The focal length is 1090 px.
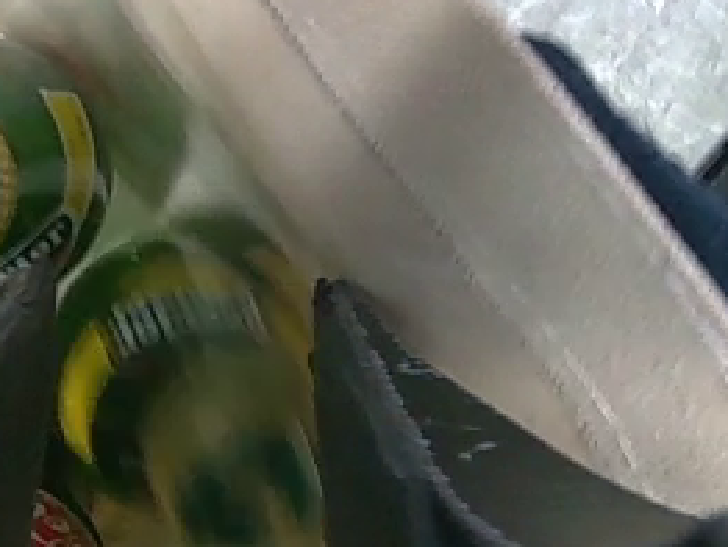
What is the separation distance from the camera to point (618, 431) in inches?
4.48

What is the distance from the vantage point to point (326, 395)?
0.136 metres

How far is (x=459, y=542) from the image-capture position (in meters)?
0.066

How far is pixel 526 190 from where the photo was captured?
110mm

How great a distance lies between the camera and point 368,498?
0.328 ft

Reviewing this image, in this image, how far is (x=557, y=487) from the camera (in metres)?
0.083

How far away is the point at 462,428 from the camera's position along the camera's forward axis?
0.095 meters

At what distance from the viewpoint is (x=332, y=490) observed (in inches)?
5.15

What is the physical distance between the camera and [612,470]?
0.380ft
